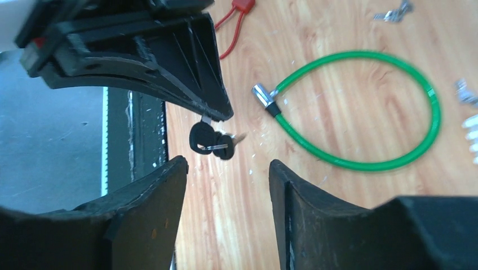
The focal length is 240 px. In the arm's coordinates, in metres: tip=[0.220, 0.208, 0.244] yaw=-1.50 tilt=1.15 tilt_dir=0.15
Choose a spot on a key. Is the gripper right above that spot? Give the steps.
Key: pixel (203, 140)
Spot straight below the gripper: (262, 183)
Error right in the picture ≈ -0.024 m
Error up in the picture ≈ 0.021 m
Picture right, in the arm's axes = (cos(yaw), sin(yaw)) = (cos(-1.50), sin(-1.50)) = (0.071, -0.997)
Picture up, in the arm's axes = (-sin(yaw), cos(yaw)) = (0.997, 0.071)
Move = error right · picture right + error up · picture up = -0.024 · (0.071, -0.997) + 0.021 · (0.997, 0.071) = (0.019, 0.025) m
Goal = tip + move = (0.220, 0.208) + (0.019, 0.025) = (0.239, 0.233) m
Length of the move = √(0.019² + 0.025²) = 0.031 m
Lined up (within 0.02 m)? 0.031 ≥ 0.02, so no
